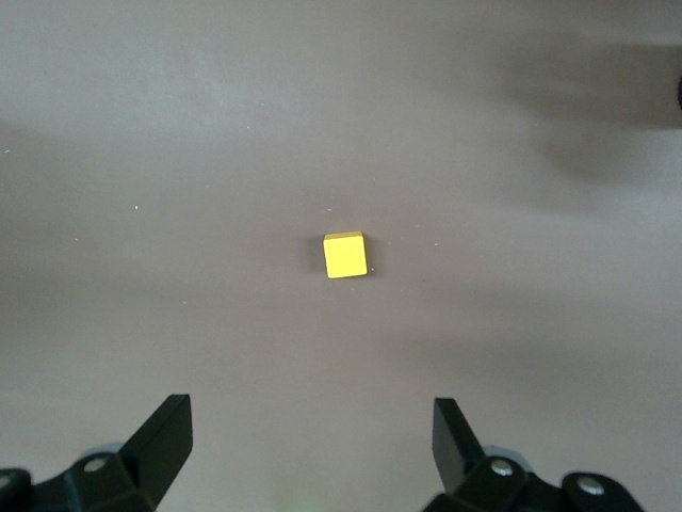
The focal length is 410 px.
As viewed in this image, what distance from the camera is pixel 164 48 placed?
51.7 cm

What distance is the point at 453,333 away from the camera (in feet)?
1.91

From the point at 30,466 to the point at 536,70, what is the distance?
3.103ft

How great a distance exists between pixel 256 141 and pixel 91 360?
1.351 feet

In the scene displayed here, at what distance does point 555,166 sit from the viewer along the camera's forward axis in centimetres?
52.9

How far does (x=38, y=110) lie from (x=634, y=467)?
0.99m

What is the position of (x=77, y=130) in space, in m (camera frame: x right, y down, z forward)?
(-0.354, -0.169, 0.543)

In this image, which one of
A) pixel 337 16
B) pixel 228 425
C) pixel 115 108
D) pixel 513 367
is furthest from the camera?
pixel 228 425

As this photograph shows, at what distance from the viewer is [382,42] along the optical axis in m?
0.51

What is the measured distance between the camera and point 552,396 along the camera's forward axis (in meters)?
0.60

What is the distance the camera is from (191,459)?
0.64m

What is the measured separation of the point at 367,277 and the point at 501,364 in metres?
0.23

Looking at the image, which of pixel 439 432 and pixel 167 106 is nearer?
pixel 439 432

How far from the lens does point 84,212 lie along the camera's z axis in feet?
1.86

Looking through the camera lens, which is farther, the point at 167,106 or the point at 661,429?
the point at 661,429

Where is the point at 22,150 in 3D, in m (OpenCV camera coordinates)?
(-0.433, -0.144, 0.551)

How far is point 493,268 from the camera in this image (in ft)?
1.84

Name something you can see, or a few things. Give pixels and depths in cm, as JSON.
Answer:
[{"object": "block", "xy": [346, 256], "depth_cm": 51.4}]
